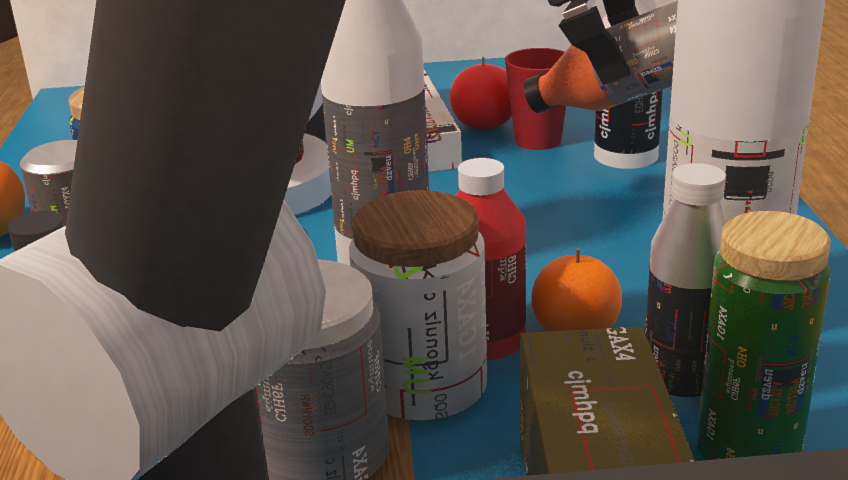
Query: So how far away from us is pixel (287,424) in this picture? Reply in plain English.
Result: Around 23.5 inches.
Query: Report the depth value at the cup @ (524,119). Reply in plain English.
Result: The camera is 41.0 inches from the cup @ (524,119).
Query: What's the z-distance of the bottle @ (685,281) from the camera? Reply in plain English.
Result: The bottle @ (685,281) sits about 24.9 inches away.
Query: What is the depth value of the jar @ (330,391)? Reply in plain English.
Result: Close to 23.2 inches.
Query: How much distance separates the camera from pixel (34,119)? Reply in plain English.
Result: Somewhere near 46.8 inches.
